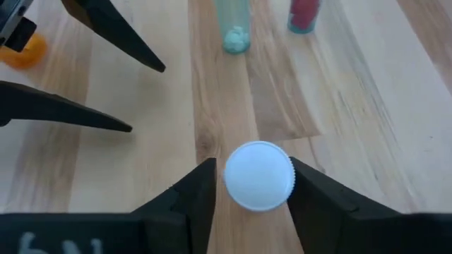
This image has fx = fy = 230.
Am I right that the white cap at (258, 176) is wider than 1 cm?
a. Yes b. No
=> a
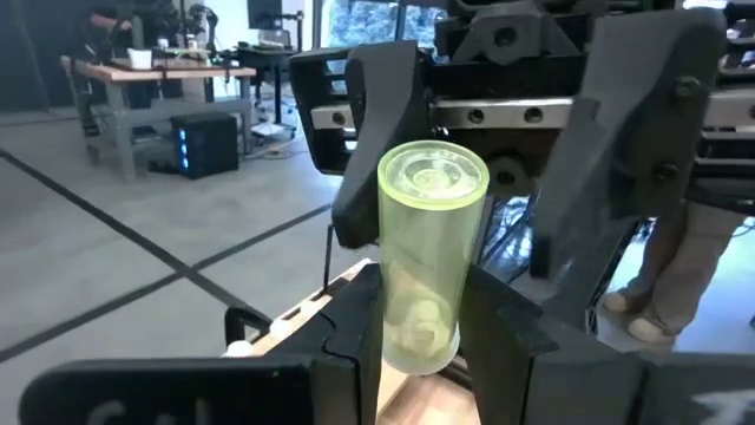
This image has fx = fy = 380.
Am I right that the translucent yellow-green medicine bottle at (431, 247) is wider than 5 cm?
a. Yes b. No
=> b
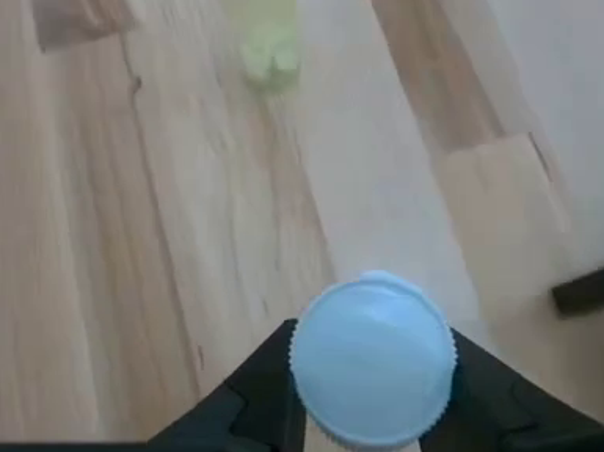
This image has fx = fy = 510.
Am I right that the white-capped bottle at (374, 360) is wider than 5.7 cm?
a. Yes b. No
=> b
